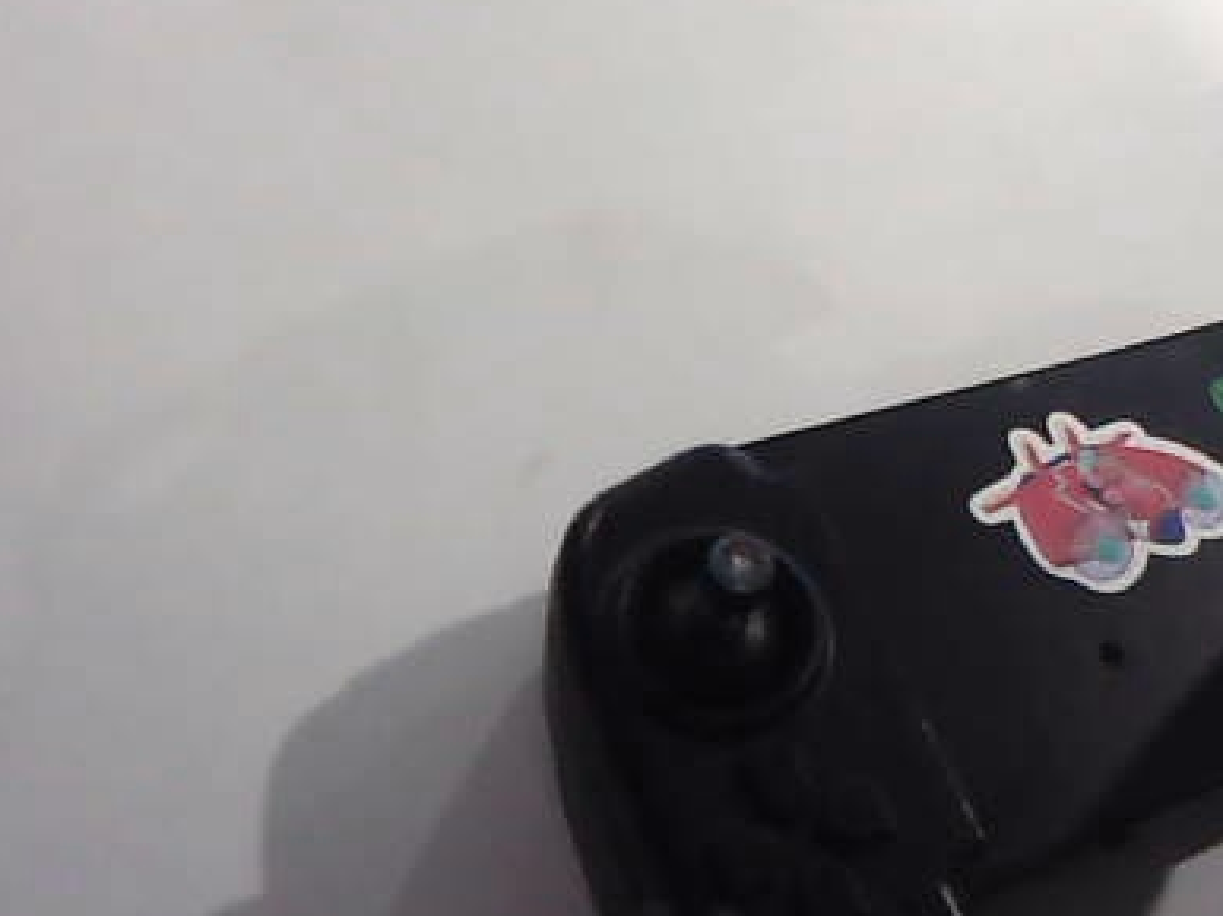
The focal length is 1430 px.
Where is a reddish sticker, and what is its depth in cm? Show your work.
Location: (1107, 496)
Edges: (1016, 465), (1199, 544)
Apparent size = sqrt((1199 - 1016)^2 + (544 - 465)^2) = 199 px
True size: about 3.5 cm
Depth = focal length * true size / apparent size = 1430 * 3.5 / 199 = 25.2 cm
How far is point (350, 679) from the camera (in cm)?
23.1
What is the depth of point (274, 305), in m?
0.267
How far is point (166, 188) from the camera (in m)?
0.276
